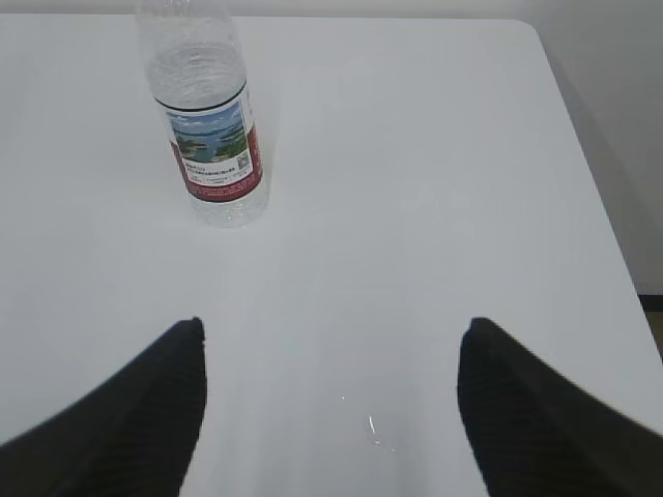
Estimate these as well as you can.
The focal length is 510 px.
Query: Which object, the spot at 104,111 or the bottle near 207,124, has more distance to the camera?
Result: spot at 104,111
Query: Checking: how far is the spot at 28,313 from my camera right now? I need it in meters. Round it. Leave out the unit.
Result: 0.37
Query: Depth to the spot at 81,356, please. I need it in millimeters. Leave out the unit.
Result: 353
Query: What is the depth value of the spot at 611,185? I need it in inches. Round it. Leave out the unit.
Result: 33
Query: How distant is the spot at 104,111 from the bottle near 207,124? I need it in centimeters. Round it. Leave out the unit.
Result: 23
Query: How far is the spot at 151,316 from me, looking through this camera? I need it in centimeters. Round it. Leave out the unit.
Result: 37
